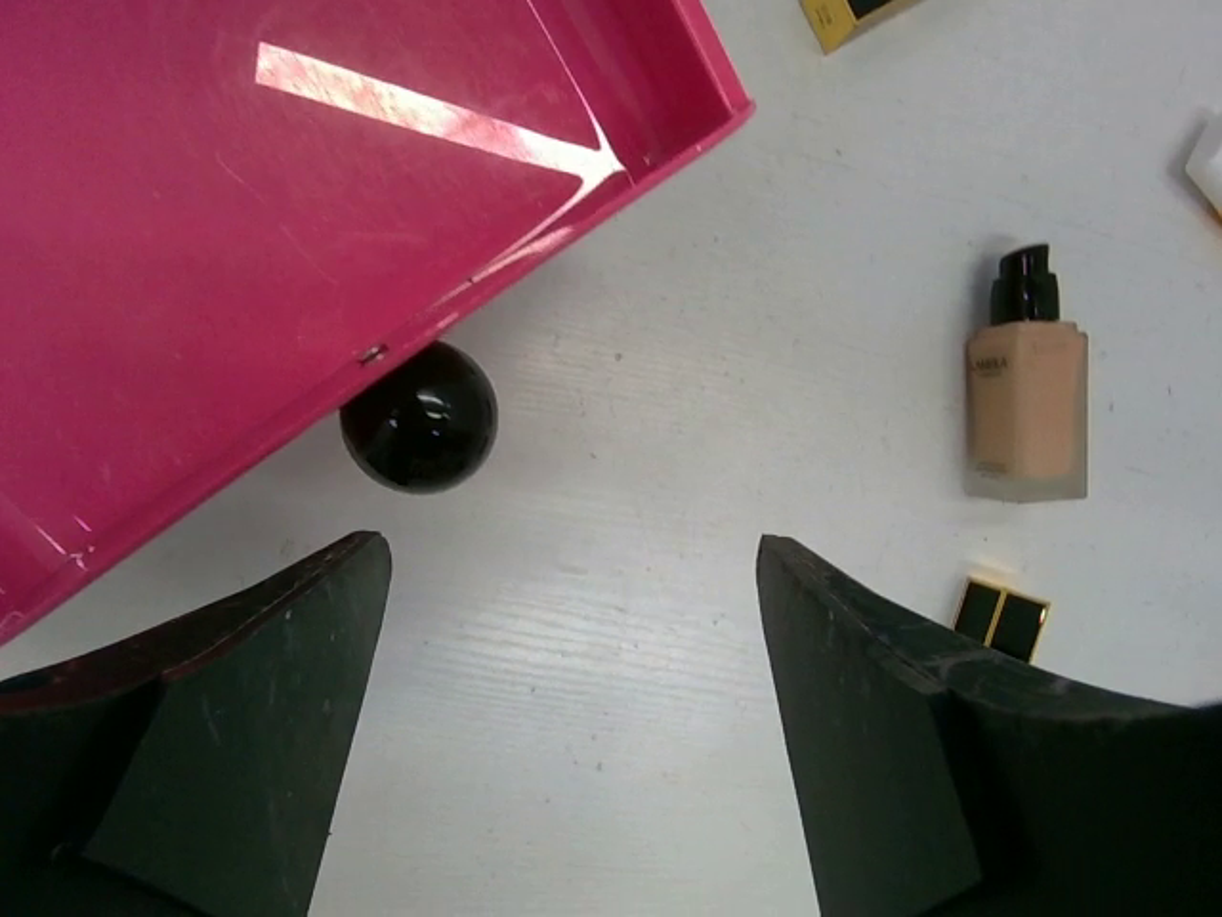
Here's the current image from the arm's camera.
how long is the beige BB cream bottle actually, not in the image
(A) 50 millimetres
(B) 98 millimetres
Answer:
B
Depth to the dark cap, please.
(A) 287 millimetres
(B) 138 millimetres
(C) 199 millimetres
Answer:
A
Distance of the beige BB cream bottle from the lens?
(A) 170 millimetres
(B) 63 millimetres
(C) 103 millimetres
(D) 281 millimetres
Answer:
D
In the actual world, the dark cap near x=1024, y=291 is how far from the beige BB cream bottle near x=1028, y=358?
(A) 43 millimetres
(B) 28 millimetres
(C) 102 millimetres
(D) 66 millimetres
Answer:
B
